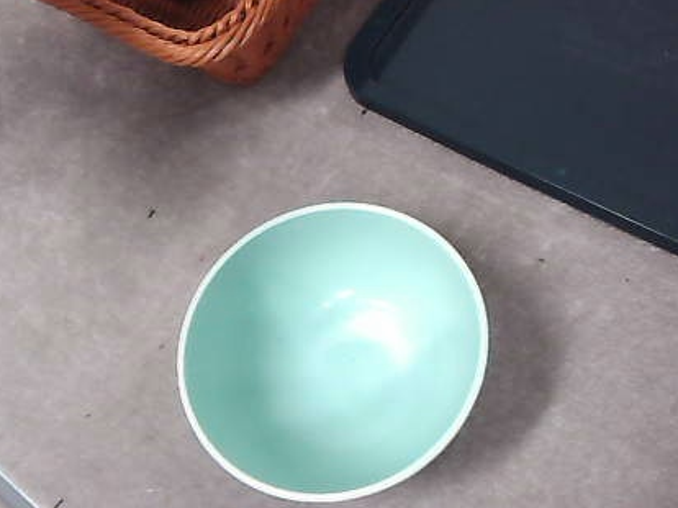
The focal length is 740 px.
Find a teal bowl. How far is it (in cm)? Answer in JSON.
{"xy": [333, 348], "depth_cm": 33.7}
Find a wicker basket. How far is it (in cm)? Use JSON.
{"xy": [235, 31], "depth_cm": 33.4}
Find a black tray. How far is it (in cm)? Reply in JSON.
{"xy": [616, 89], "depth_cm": 32.9}
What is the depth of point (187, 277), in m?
0.375
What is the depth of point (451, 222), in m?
0.339
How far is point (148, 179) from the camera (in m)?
0.402
